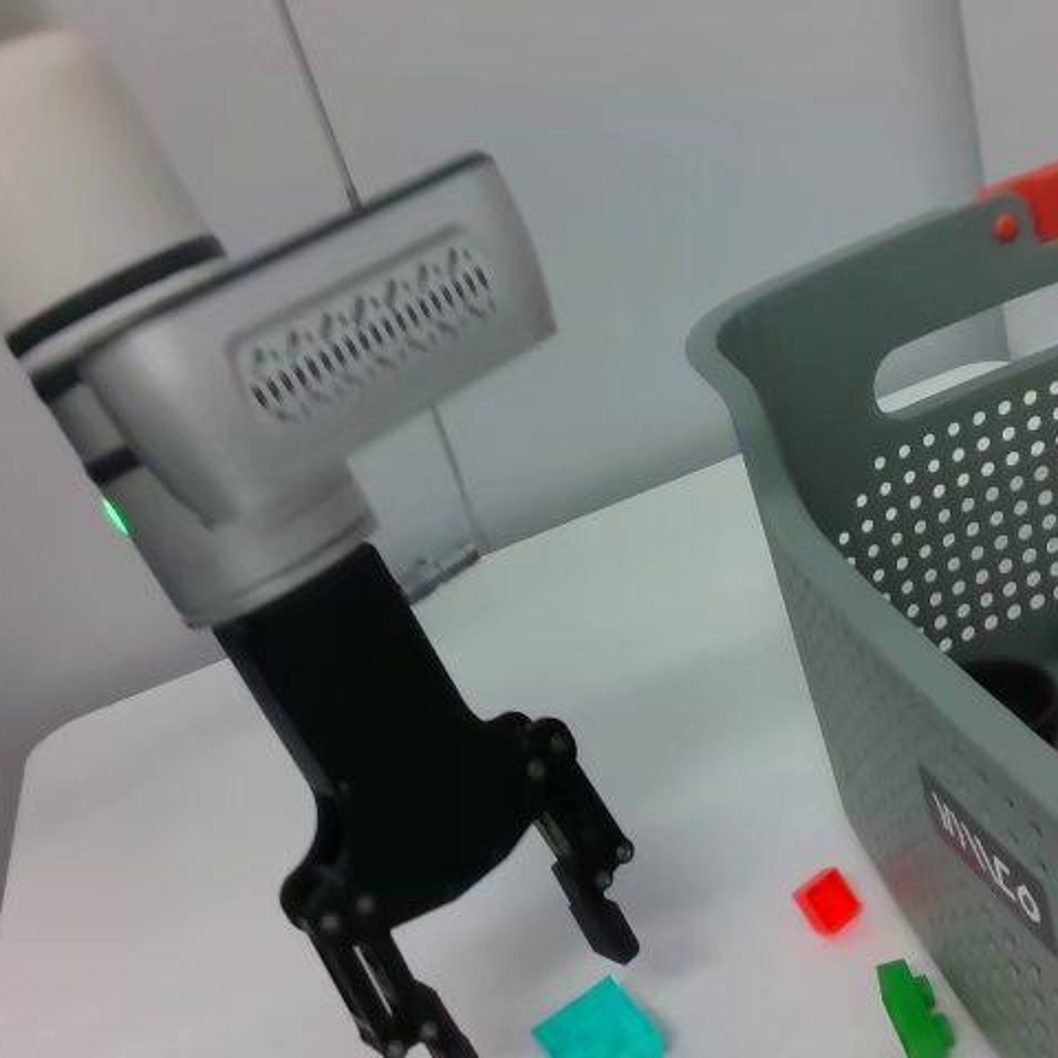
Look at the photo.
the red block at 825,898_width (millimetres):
19
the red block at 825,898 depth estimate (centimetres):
45
